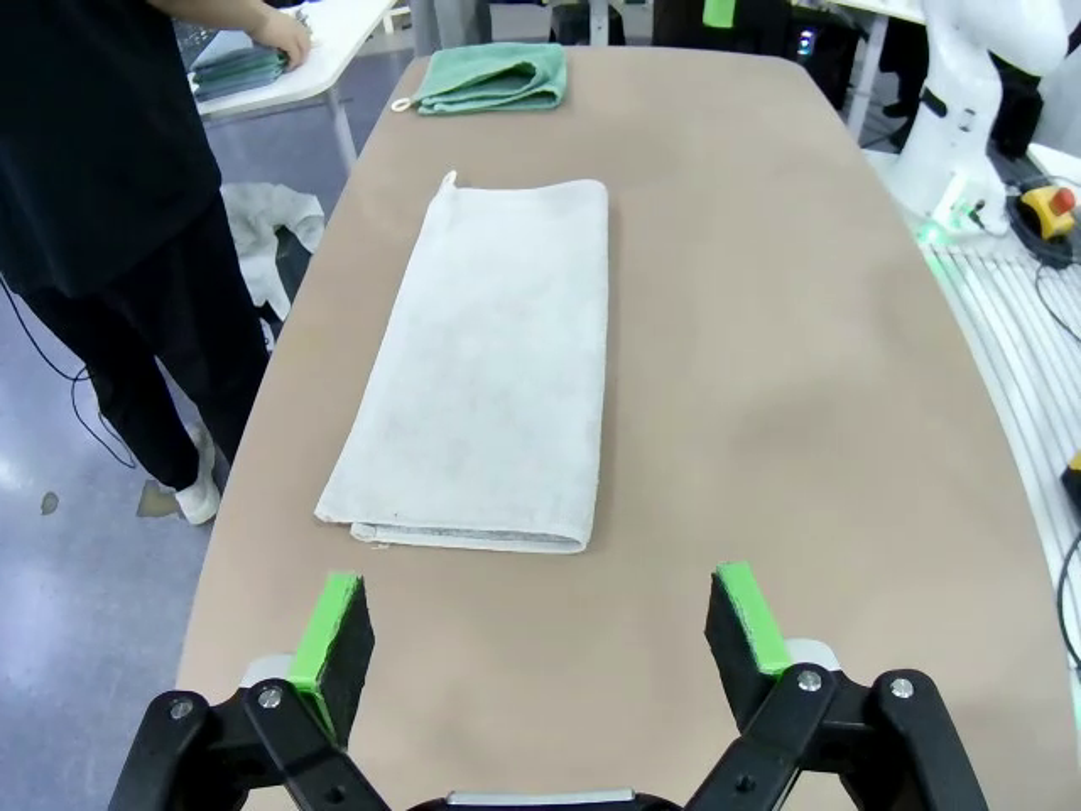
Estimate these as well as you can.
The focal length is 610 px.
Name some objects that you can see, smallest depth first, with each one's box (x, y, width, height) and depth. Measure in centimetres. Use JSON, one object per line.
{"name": "white cloth", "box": [316, 172, 292, 380], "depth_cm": 42.0}
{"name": "green folded towel", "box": [410, 42, 156, 73], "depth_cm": 69.9}
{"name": "stack of folded cloth", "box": [193, 30, 94, 71], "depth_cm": 80.8}
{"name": "white cloth", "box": [221, 182, 103, 139], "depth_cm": 127.1}

